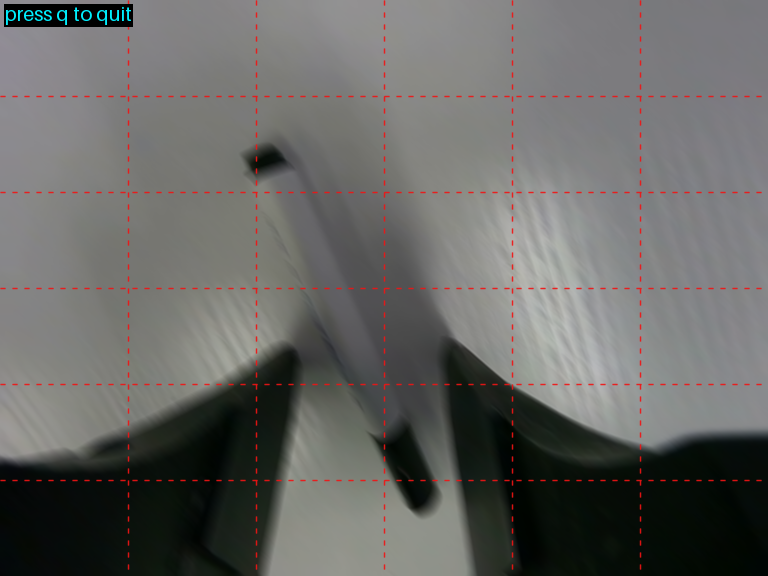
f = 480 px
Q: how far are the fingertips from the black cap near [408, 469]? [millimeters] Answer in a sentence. Distance from the claw tips to the black cap near [408, 469] is estimated at 40 millimeters.
